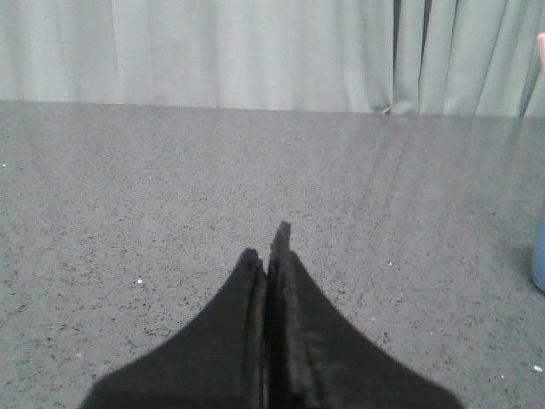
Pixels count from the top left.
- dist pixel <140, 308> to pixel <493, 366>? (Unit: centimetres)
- 26 cm
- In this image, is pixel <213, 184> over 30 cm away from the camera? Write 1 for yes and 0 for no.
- 1
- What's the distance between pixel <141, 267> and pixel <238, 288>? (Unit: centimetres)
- 30 cm
